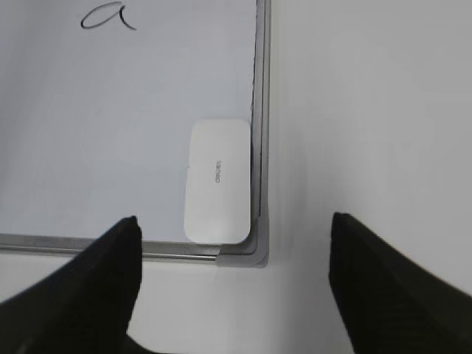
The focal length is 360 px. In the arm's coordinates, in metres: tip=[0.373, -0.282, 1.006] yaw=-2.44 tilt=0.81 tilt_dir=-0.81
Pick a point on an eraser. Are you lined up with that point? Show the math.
Eraser: pixel (217, 181)
Going straight down, the gripper lands at: (245, 282)
Offset right in the picture ≈ -0.023 m
Offset up in the picture ≈ 0.087 m
Picture right, in the arm's axes = (cos(yaw), sin(yaw)) = (cos(-2.44), sin(-2.44)) = (-0.764, -0.645)
Picture up, in the arm's axes = (-sin(yaw), cos(yaw)) = (0.645, -0.764)
Move = offset right × picture right + offset up × picture up = -0.023 × (-0.764, -0.645) + 0.087 × (0.645, -0.764) = (0.074, -0.052) m
Goal = tip + move = (0.373, -0.282) + (0.074, -0.052) = (0.447, -0.334) m
Distance to move = √(0.074² + (-0.052)²) = 0.090 m
Lined up (within 0.02 m)? 0.090 ≥ 0.02, so no
